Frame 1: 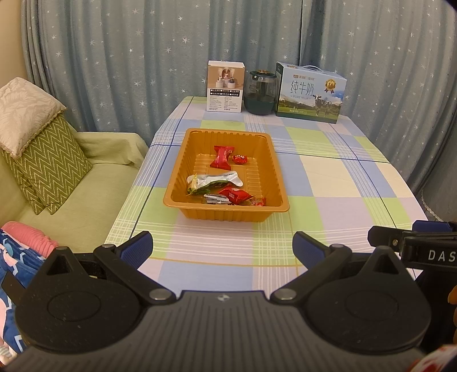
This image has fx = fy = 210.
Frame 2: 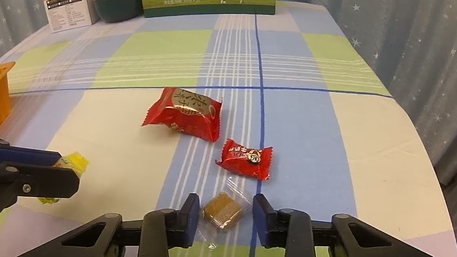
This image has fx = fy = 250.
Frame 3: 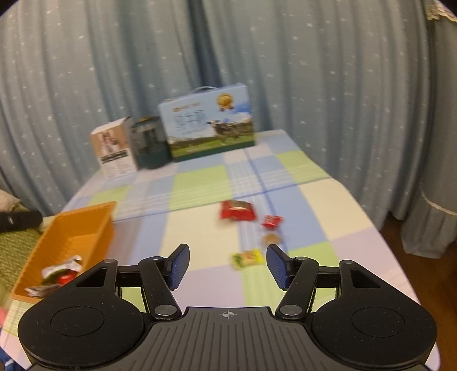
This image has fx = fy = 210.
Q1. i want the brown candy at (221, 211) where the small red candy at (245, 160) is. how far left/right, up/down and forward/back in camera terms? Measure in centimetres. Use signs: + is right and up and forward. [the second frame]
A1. (+1.7, +3.3, +2.0)

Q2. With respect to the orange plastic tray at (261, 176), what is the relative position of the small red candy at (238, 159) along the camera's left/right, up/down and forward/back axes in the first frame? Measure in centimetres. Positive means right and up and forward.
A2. (-5.0, +4.3, +3.1)

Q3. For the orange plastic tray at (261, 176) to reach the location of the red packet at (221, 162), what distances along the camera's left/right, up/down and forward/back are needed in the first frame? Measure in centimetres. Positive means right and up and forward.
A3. (-9.4, +3.5, +1.0)

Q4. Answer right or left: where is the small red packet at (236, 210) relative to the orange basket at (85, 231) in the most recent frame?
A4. right

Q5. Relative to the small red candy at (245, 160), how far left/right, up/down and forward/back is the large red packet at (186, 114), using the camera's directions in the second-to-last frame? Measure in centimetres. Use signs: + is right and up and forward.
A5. (-4.7, +3.7, +2.5)

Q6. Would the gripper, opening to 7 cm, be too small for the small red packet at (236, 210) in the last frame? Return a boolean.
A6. false

